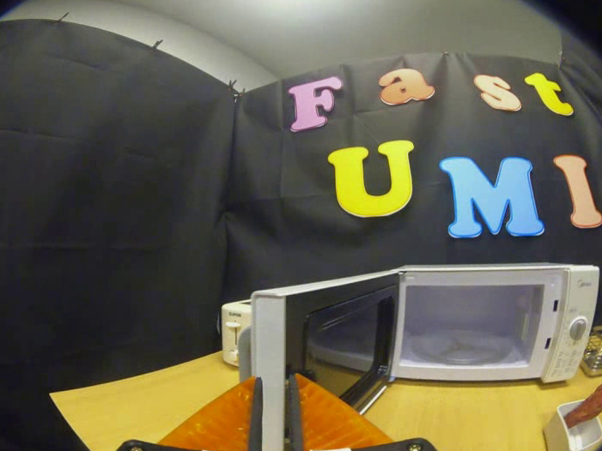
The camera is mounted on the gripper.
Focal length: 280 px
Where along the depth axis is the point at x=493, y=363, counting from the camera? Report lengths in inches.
13.8 inches

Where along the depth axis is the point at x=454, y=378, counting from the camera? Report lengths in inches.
14.2 inches

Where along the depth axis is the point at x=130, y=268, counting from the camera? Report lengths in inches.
31.9 inches

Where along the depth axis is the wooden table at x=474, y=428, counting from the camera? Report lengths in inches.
8.9 inches

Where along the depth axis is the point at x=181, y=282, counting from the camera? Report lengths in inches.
37.5 inches

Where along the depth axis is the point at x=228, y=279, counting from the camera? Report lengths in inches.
43.5 inches

